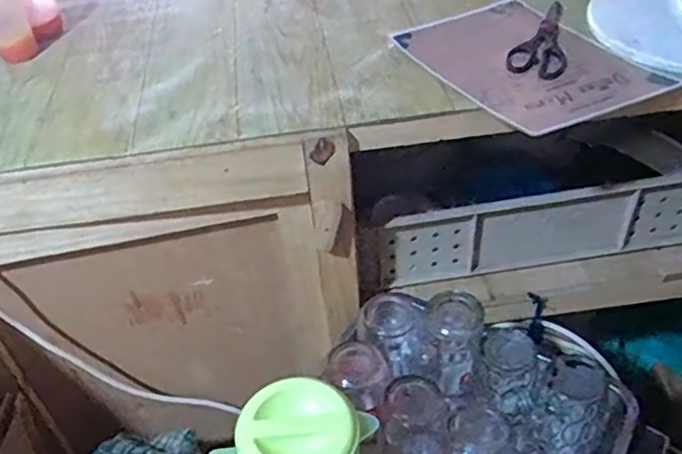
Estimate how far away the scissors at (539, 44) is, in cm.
82.0
